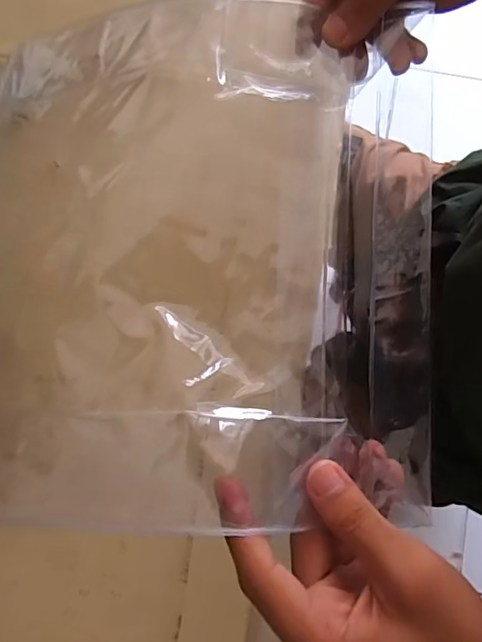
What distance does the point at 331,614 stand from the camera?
0.224 m

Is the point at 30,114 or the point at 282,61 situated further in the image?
the point at 30,114

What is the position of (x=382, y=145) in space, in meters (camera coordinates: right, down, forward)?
(0.158, -0.198, 0.532)

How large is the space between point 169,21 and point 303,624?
305 millimetres

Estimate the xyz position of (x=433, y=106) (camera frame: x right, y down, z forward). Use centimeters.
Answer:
(58.1, -64.9, 140.6)

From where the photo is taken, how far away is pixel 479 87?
1.343 metres

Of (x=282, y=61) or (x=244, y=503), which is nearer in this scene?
(x=244, y=503)

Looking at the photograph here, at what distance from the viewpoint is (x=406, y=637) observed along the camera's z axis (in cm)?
21.4

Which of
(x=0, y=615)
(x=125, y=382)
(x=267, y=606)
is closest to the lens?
(x=267, y=606)

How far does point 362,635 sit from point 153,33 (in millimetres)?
312

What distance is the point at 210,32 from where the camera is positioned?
0.880 ft

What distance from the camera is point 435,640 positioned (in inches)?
8.34

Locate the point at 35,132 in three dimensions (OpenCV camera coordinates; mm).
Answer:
(-137, -129, 336)

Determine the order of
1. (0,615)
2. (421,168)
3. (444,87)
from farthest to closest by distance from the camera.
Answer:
(444,87) → (421,168) → (0,615)

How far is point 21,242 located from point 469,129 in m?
1.488

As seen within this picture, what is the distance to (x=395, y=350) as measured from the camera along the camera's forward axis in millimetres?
468

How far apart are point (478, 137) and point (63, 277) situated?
1.512m

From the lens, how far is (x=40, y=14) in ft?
1.134

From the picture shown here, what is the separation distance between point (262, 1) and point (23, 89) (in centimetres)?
17.5

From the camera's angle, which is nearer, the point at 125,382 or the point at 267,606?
the point at 267,606

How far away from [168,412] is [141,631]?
14.8 centimetres

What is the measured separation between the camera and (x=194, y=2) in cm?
26.9

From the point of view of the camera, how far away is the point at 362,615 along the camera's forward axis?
0.223m
